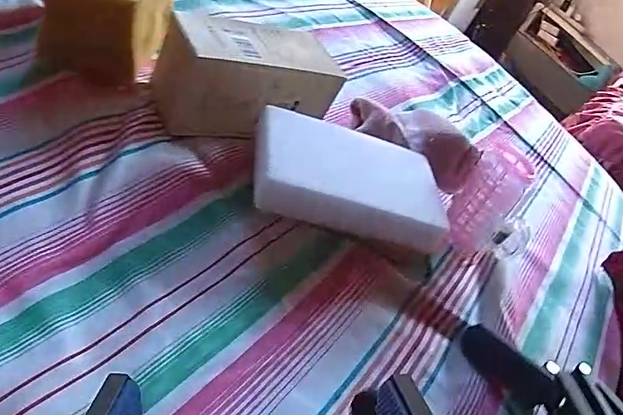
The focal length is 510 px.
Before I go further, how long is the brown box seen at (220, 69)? 11.0 centimetres.
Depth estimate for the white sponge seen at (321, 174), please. 23.0 centimetres.
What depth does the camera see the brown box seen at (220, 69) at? 24.4 centimetres.
